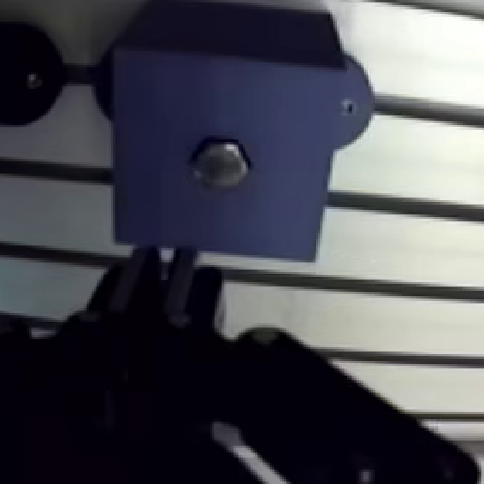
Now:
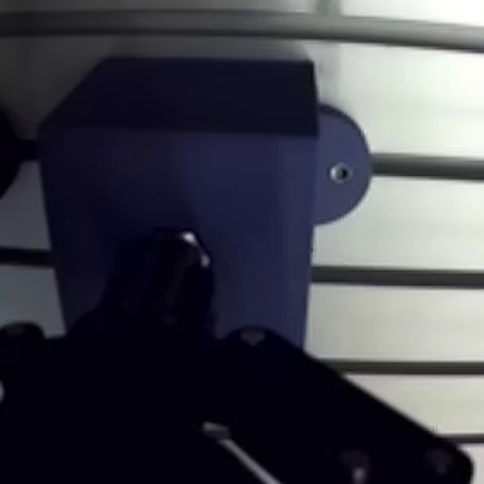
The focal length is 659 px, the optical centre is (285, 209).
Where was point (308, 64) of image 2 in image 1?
[327, 15]
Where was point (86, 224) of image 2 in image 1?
[146, 130]
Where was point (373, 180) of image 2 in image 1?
[373, 116]
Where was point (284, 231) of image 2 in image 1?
[311, 143]
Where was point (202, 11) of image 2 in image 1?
out of view
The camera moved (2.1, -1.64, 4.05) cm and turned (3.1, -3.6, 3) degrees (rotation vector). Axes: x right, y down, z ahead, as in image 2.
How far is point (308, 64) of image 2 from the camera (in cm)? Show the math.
Same point in image 1: (327, 15)
Lens distortion: too large to triangulate
Estimated depth ≈ 21.7 cm
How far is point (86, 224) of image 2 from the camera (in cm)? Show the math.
Same point in image 1: (146, 130)
Lens distortion: too large to triangulate
Estimated depth ≈ 17.4 cm
